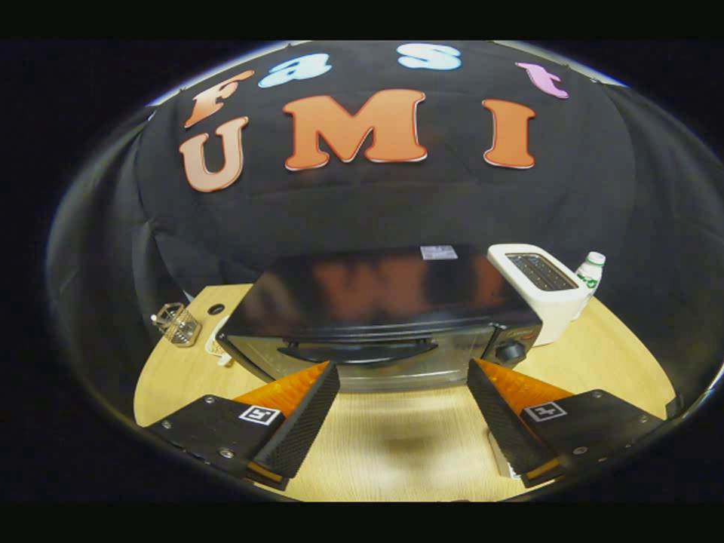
Input: How far from the camera would you say the shut toaster oven at (381, 316) is, in centimeters? Leave out the unit.
Output: 23.6
Input: How far from the camera would you say the spot at pixel (389, 130) is, in centimeters? Leave out the unit.
Output: 56.1
Input: How far from the camera would you say the spot at pixel (490, 305) is, in centimeters? Leave out the unit.
Output: 22.5
Input: How far from the camera would you say the spot at pixel (350, 268) is, in centimeters? Leave out the unit.
Output: 34.3
Input: How far from the camera would you say the spot at pixel (312, 132) is, in centimeters? Leave out the unit.
Output: 58.3
Input: How far from the camera would you say the spot at pixel (405, 170) is, in centimeters? Leave out the unit.
Output: 61.7
